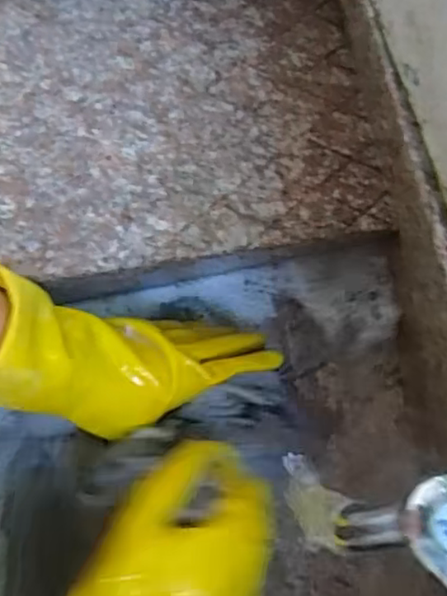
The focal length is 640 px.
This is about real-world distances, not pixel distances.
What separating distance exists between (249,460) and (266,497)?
0.029 metres

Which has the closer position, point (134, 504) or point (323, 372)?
point (134, 504)

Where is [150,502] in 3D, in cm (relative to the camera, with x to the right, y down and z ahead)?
(-4.7, 13.1, 46.2)

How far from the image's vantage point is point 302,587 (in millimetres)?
594

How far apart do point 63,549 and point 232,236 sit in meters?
0.310

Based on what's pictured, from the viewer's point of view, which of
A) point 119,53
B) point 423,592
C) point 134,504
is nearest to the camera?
point 134,504

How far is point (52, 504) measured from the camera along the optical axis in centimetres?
61.1

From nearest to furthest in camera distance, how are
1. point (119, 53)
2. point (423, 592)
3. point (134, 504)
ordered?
point (134, 504)
point (119, 53)
point (423, 592)

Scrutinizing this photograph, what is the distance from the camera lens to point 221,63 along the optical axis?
533 mm

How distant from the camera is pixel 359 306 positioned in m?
0.604

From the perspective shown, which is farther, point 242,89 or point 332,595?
point 332,595

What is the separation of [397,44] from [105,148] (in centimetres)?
24.1

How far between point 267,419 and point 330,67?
0.310 metres

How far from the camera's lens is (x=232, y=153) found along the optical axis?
20.53 inches

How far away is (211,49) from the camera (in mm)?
535

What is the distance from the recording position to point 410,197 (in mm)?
494

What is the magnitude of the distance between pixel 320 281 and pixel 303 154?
0.138 metres

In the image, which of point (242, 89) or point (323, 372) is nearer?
point (242, 89)

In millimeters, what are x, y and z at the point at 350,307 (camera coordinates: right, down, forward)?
(120, 5, 605)

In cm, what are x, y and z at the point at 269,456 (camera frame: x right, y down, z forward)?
(3.7, 11.6, 51.6)

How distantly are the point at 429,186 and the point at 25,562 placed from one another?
46.3 centimetres

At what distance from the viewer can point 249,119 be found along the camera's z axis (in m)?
0.530

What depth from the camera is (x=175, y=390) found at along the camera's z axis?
52.8 cm
